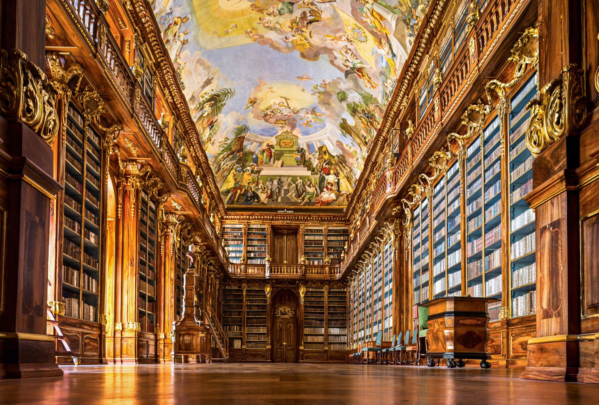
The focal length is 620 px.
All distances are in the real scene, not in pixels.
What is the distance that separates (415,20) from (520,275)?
28.2 ft

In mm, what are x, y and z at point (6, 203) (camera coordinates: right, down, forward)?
(-1880, 6, 4012)

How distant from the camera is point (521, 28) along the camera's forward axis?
26.4 ft

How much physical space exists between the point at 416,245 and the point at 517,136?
289 inches

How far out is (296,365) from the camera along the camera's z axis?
1197 centimetres

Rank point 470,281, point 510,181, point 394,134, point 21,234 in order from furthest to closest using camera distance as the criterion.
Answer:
1. point 394,134
2. point 470,281
3. point 510,181
4. point 21,234

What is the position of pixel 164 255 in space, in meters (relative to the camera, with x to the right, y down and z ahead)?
(-3.84, 1.50, 17.72)

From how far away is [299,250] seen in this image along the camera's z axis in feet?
97.5

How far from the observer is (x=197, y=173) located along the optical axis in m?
22.6

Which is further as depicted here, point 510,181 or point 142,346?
point 142,346

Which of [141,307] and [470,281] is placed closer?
[470,281]

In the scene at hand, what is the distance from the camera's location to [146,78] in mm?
14828

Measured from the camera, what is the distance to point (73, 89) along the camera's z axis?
9.70m

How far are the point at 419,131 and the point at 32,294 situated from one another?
10.5 meters

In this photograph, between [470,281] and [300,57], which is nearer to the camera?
[470,281]

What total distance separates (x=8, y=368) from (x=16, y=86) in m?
1.81

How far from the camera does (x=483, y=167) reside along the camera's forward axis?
33.8 ft

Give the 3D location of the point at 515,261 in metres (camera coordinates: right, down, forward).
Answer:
(3.04, 0.84, 8.80)

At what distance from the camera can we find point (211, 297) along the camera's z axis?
87.3ft

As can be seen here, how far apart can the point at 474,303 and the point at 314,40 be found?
44.0 feet

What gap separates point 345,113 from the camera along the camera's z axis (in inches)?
944

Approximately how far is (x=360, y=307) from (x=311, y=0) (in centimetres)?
1305

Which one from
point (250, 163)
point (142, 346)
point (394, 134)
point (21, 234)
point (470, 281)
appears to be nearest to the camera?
point (21, 234)
